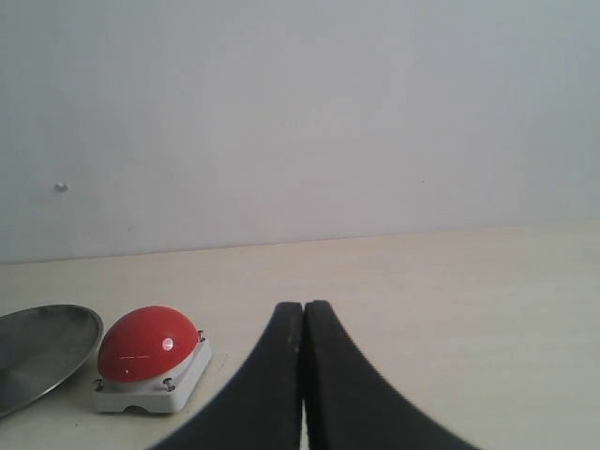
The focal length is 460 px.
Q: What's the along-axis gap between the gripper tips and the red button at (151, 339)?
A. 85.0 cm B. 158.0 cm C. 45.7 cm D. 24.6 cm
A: D.
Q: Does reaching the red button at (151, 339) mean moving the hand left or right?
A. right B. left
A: B.
